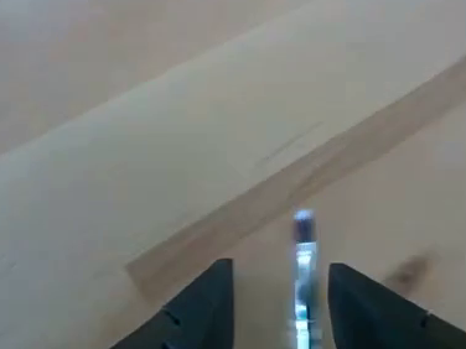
For the thin brush at pixel <303, 307>, what's the left/right correction for the gripper? Tell me briefly.
Approximately 0.5 cm to the right.
Compute the up-down displacement of the thin brush at pixel <303, 307> from the gripper's pointing axis in the gripper's frame. Tell me briefly.
Roughly 1.0 cm down.
